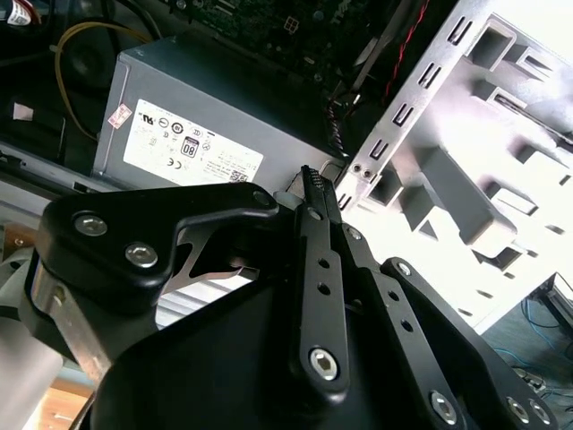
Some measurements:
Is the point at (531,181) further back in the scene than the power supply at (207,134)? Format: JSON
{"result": true}
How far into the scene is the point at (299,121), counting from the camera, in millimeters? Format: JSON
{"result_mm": 237}
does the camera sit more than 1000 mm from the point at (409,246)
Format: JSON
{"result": false}
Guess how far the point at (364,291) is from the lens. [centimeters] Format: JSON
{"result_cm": 10}
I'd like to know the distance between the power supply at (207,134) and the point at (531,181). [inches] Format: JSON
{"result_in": 14}
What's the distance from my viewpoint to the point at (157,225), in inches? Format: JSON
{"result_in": 3}
